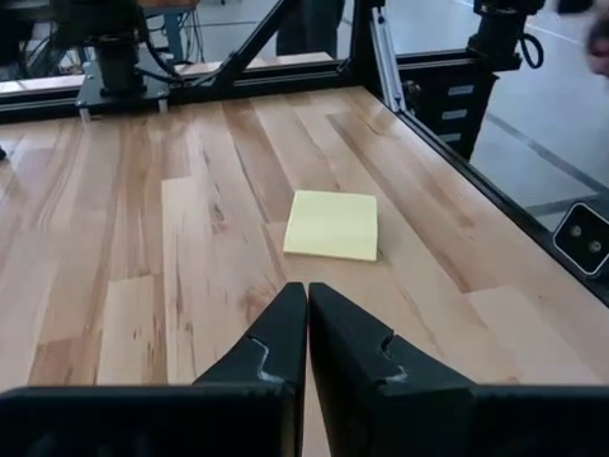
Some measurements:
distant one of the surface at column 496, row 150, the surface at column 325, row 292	surface at column 496, row 150
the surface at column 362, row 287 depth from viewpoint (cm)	32.4
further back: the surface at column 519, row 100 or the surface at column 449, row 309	surface at column 519, row 100
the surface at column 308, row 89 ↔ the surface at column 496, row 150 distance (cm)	203.5
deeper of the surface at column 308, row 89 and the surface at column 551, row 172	surface at column 551, row 172
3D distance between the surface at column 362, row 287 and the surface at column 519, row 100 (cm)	312.0
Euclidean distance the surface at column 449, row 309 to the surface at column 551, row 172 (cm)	224.2
